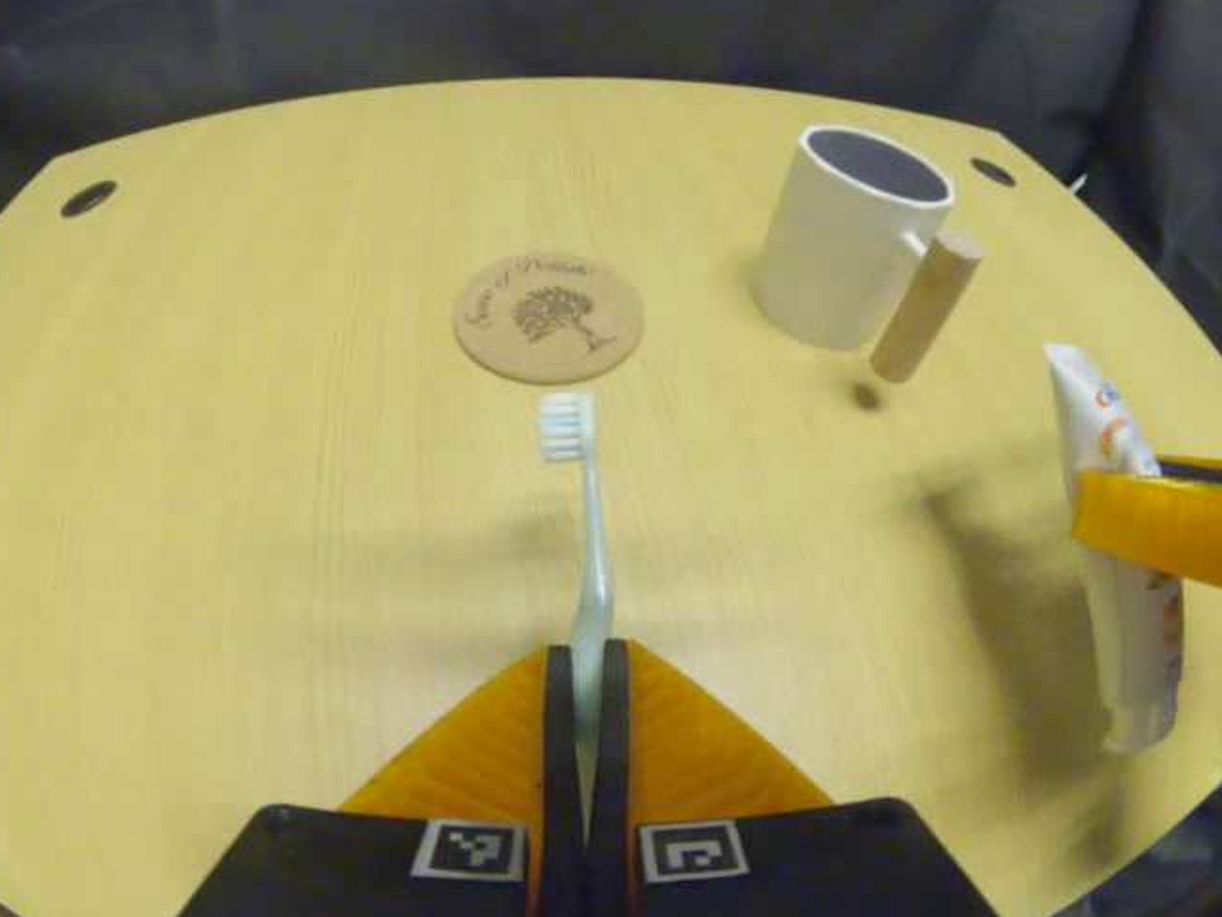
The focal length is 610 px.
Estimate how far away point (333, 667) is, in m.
0.20
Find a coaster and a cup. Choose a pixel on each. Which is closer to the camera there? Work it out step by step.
Coaster: at (549, 314), depth ≈ 32.4 cm
Cup: at (852, 238), depth ≈ 25.9 cm
Depths: 25.9 < 32.4
Answer: cup
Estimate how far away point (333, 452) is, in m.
0.26
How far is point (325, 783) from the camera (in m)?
0.17
